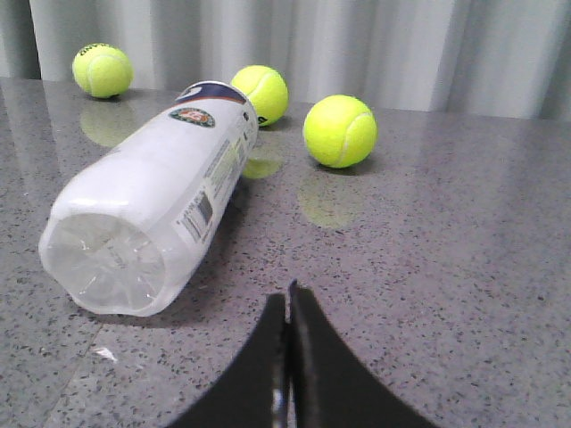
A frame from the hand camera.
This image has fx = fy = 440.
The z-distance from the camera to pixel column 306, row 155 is 17.2 in.
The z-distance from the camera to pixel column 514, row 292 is 10.2 in.
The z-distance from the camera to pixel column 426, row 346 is 8.5 in.
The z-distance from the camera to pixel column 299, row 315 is 3.8 in.
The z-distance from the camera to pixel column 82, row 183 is 7.9 in.
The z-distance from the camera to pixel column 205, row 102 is 12.4 in.
